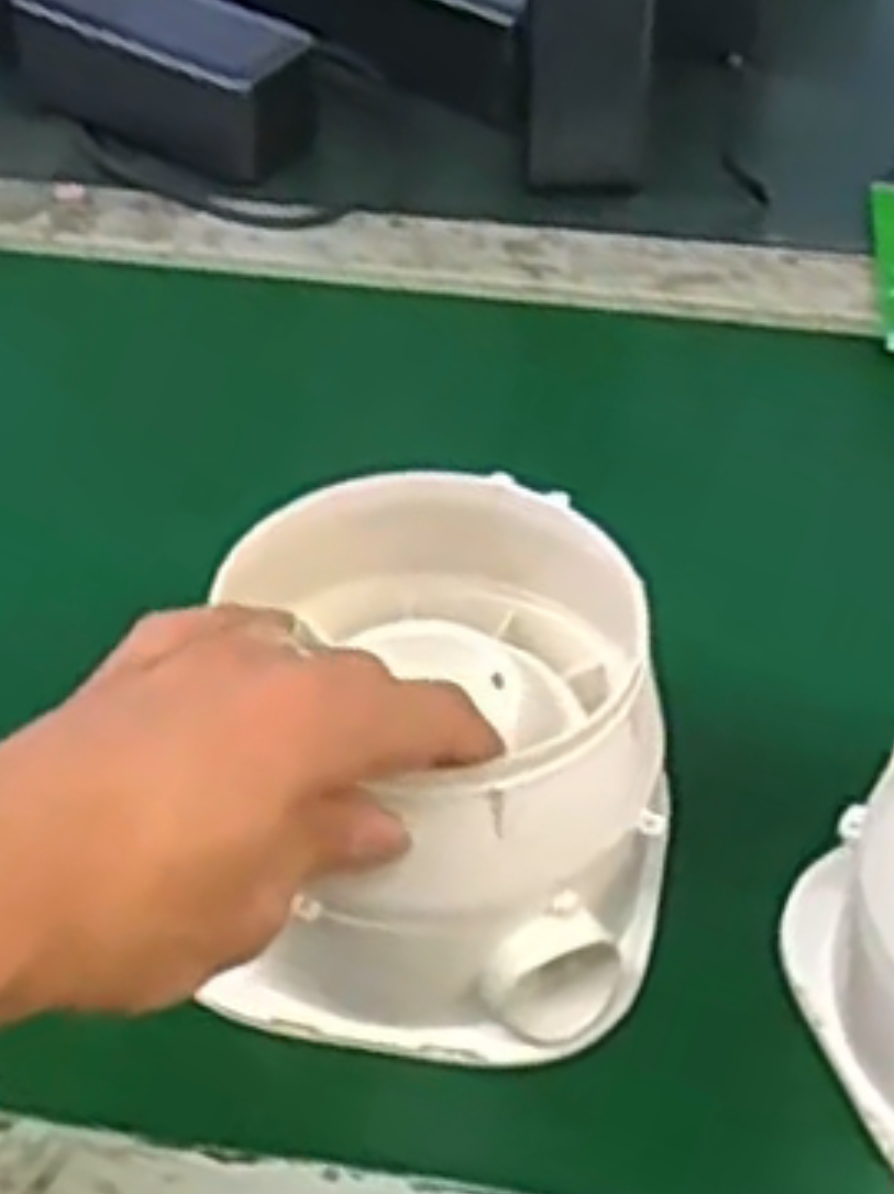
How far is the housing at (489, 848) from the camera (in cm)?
53.4
